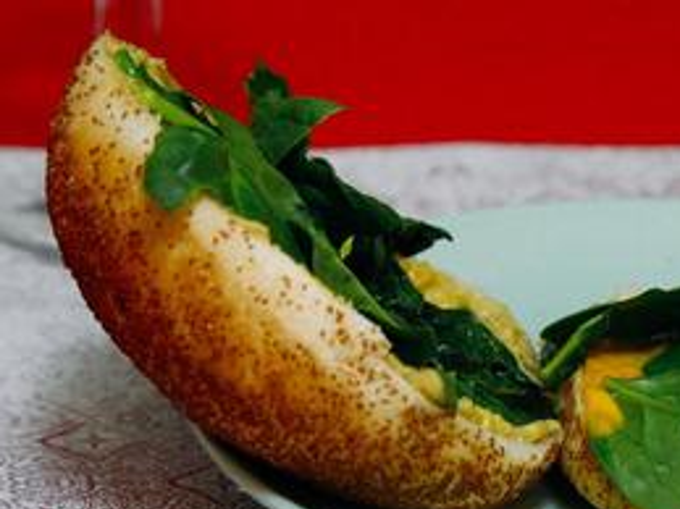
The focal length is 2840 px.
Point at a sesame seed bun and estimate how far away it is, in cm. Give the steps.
Position in the image: (263, 329)
Edges: (48, 156), (494, 507)
Apparent size = sqrt((494 - 48)^2 + (507 - 156)^2) = 568 px
True size: about 10.6 cm
Depth = focal length * true size / apparent size = 2840 * 10.6 / 568 = 53.0 cm
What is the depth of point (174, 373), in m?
0.54
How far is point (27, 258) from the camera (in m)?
0.70
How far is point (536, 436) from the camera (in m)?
0.56
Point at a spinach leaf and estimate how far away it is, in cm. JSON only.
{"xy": [641, 318], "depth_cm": 58.2}
